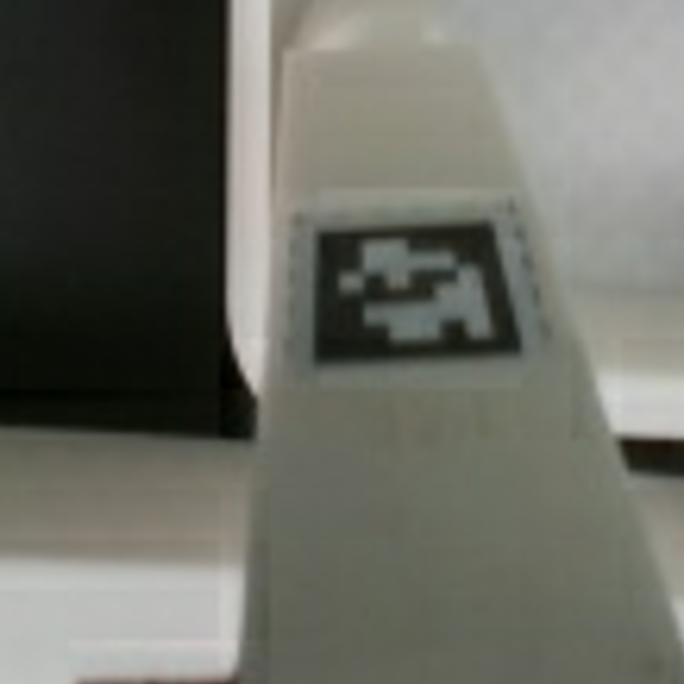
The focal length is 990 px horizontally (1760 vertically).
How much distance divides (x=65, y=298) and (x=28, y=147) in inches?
0.71

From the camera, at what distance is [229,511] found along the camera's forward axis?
0.181 m

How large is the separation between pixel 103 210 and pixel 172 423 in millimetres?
28

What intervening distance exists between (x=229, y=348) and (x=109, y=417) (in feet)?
0.082

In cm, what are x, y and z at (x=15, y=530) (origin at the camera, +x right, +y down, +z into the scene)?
(-5.6, 1.8, 17.4)

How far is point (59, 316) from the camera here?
19.7cm

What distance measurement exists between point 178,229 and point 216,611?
0.044 metres

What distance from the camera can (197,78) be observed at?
0.188 metres

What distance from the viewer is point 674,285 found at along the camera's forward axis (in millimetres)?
202

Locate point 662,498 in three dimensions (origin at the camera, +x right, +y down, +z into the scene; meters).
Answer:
(0.064, 0.018, 0.197)

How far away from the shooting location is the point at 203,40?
0.187 meters

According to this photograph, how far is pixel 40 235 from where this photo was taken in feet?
0.634

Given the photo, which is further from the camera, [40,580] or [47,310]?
[47,310]

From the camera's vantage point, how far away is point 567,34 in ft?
0.622

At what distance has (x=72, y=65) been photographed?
0.187 meters

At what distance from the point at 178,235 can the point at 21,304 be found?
31mm

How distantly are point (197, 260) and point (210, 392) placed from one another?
0.053 feet

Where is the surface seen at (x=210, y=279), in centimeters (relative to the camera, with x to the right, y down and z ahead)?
(-2.6, -0.7, 19.7)

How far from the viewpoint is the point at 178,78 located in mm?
188
